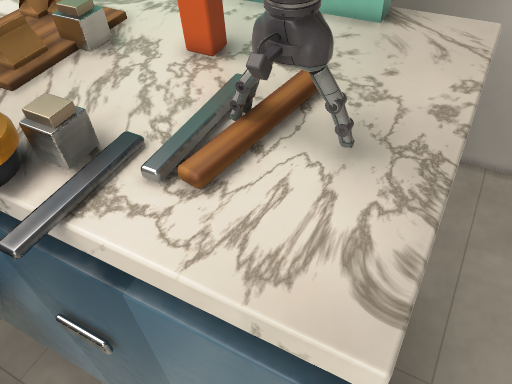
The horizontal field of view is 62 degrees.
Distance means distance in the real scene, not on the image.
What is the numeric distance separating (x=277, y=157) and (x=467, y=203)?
1400 millimetres

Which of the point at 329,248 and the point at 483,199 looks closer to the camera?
the point at 329,248

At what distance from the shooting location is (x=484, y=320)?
1356 mm

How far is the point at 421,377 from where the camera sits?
49.10 inches

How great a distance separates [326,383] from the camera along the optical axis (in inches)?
17.40

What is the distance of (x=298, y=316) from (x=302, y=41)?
276 mm

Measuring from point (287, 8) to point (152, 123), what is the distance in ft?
0.908

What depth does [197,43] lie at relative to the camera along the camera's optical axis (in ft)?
2.403

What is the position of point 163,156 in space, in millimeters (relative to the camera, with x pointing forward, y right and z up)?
(535, -116, 44)

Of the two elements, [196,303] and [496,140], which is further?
[496,140]

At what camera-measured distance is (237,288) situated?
422 mm

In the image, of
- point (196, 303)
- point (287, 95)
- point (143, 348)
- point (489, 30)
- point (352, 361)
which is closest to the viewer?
point (352, 361)

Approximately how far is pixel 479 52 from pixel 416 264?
45.4 cm

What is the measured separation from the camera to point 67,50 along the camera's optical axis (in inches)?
30.16

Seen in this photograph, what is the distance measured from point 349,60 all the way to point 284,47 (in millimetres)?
293

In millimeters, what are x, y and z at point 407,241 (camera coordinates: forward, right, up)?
(450, 159, -52)

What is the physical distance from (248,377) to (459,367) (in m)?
1.014

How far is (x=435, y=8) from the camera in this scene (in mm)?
1499

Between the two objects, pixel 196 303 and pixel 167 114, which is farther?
pixel 167 114

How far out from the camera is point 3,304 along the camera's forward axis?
3.573ft

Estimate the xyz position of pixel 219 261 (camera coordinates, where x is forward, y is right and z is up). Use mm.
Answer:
(446, -38, -72)

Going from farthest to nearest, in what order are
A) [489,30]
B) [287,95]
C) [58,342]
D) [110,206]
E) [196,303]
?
[58,342] → [489,30] → [287,95] → [110,206] → [196,303]

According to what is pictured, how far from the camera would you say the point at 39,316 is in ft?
3.090
